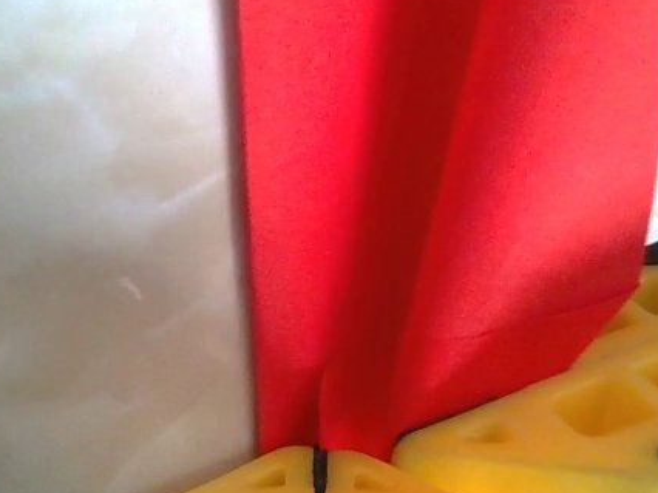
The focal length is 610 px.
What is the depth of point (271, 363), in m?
0.083
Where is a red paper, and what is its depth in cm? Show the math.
Location: (457, 45)
Opposite edges: (247, 170), (654, 170)
Apparent span = 654 − 247 = 407 px
Actual span ≈ 5.1 cm
Distance = focal length × actual span ÷ apparent span = 610 × 5.1 ÷ 407 = 7.6 cm
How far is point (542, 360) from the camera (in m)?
0.087
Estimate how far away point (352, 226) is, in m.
0.080
